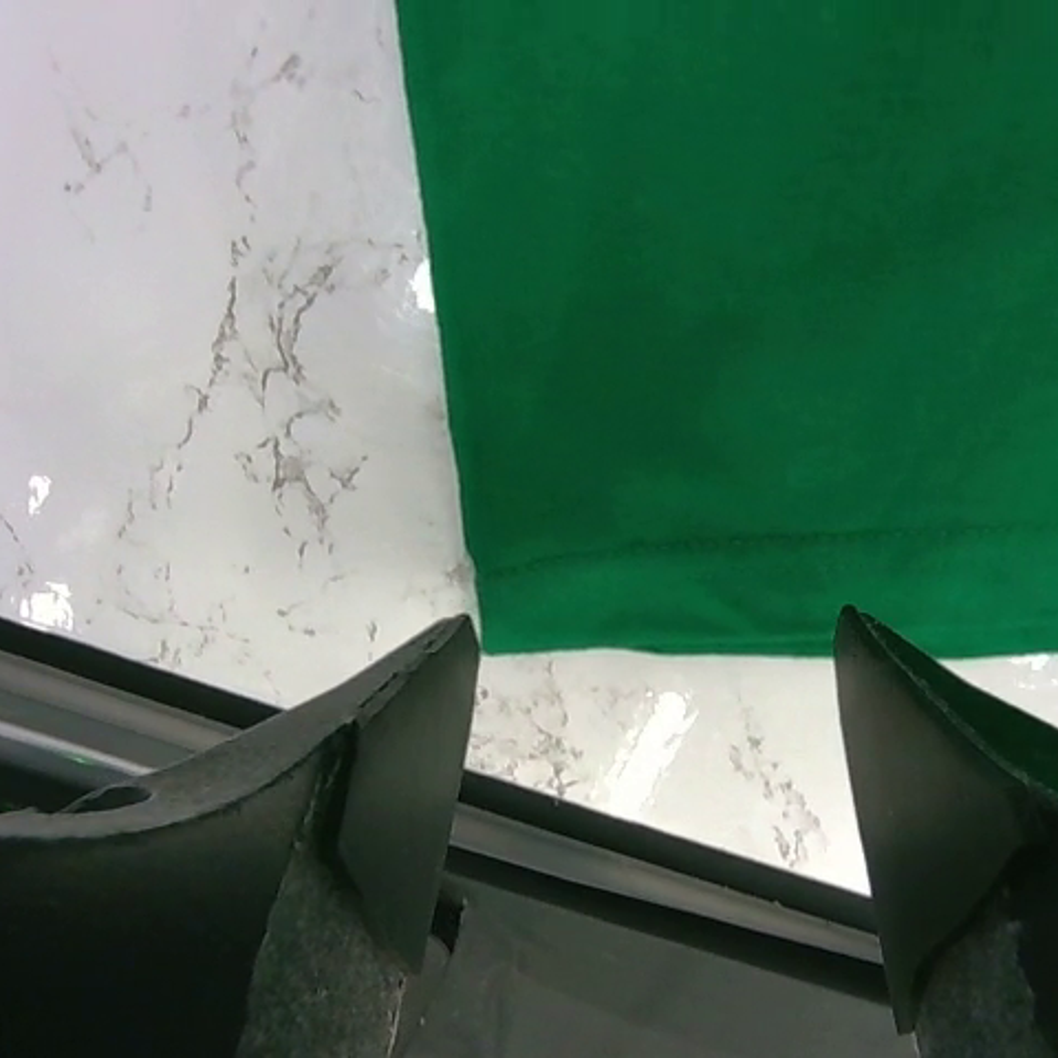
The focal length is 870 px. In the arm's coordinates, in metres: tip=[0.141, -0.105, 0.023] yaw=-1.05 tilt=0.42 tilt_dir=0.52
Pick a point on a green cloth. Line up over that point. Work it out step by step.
Green cloth: at (922, 314)
Going straight down, the gripper lands at: (649, 594)
Gap right in the image ~ 0.044 m
Gap up in the image ~ 0.053 m
Image right, in the arm's axes = (cos(yaw), sin(yaw)) = (cos(-1.05), sin(-1.05)) = (0.498, -0.867)
Image up, in the arm's axes = (-sin(yaw), cos(yaw)) = (0.867, 0.498)
Move = gap right * image right + gap up * image up = 0.044 * (0.498, -0.867) + 0.053 * (0.867, 0.498) = (0.068, -0.012) m
Target = tip + move = (0.141, -0.105) + (0.068, -0.012) = (0.209, -0.117) m
Distance to move = sqrt(0.068**2 + (-0.012)**2) = 0.069 m
Lined up before moving (within 0.02 m)? 0.069 >= 0.02, so no
